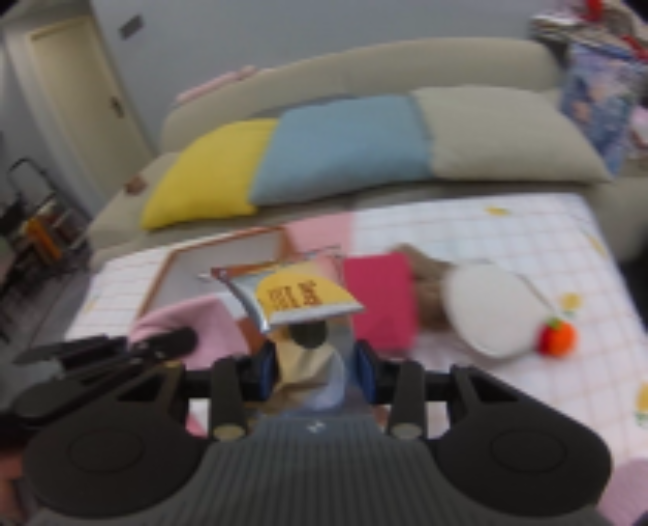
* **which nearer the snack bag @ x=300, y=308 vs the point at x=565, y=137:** snack bag @ x=300, y=308
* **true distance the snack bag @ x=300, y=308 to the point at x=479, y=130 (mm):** 587
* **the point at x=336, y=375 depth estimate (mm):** 113
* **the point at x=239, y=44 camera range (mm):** 1062
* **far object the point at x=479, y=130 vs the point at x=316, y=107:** point at x=316, y=107
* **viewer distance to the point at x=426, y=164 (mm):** 545
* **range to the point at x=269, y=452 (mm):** 50
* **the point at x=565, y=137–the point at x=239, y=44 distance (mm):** 1329
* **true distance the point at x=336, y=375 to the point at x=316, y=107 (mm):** 825
